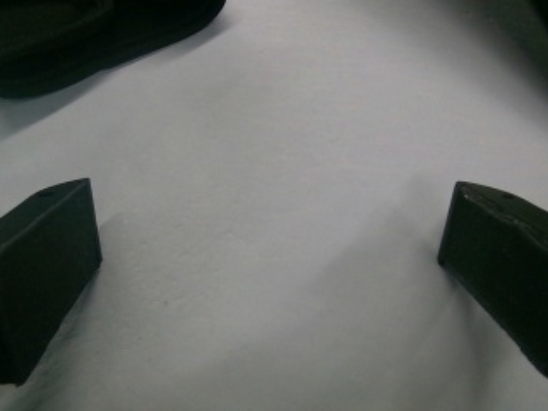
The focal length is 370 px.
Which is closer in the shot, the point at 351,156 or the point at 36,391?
the point at 36,391

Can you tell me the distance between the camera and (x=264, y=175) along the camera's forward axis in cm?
11.1

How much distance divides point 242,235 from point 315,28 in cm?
8.5

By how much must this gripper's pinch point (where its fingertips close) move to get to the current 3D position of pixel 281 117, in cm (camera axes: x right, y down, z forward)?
(0.1, -3.0, 0.8)

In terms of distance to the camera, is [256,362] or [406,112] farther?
[406,112]

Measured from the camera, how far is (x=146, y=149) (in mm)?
111

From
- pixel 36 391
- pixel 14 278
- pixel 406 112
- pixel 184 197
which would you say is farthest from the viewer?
pixel 406 112

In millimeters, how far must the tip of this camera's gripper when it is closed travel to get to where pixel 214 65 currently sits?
56

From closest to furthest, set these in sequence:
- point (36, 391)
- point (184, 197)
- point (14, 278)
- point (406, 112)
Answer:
point (14, 278), point (36, 391), point (184, 197), point (406, 112)

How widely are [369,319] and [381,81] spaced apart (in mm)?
80

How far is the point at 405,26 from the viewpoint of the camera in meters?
0.142

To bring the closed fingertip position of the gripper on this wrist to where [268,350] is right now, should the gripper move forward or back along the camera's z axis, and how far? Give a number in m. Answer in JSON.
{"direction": "back", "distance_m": 0.022}

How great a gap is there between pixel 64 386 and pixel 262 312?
50 mm

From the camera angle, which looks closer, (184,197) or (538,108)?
(184,197)

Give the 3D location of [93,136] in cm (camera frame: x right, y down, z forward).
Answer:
(-5.6, -2.1, 11.1)

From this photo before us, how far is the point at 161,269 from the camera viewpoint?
0.096m

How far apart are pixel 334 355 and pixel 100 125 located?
0.095 metres

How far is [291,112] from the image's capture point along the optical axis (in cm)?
12.1

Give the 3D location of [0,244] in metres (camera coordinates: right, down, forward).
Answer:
(-0.045, 0.006, 0.058)

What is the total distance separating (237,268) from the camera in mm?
98

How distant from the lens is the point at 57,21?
105 millimetres

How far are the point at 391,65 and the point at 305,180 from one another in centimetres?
5.7

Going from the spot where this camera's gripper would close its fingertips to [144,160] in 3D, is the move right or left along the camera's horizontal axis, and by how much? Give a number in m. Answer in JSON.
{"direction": "left", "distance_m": 0.040}

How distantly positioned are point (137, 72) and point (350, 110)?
7.2cm

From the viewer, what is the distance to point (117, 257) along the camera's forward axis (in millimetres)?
96

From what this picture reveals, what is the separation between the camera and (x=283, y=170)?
0.367 feet

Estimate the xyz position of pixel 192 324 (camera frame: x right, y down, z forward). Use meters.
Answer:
(-0.020, 0.030, 0.091)
